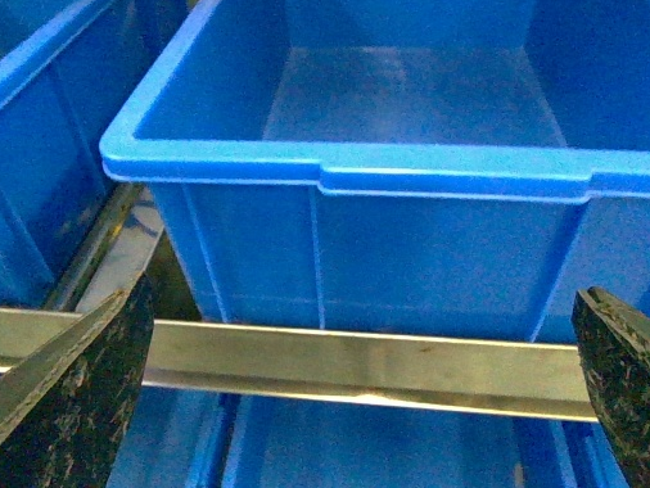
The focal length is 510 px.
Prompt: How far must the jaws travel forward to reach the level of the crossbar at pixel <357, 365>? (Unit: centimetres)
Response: approx. 16 centimetres

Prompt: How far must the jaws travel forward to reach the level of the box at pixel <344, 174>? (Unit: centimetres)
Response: approx. 13 centimetres

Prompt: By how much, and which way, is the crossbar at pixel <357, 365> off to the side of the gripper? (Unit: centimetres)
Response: right by 2 centimetres

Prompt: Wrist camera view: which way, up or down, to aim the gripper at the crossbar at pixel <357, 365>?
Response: down

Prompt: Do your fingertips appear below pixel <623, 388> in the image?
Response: no

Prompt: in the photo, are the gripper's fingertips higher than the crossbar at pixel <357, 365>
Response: yes

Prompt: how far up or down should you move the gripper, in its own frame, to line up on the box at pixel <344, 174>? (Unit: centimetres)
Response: down by 4 centimetres

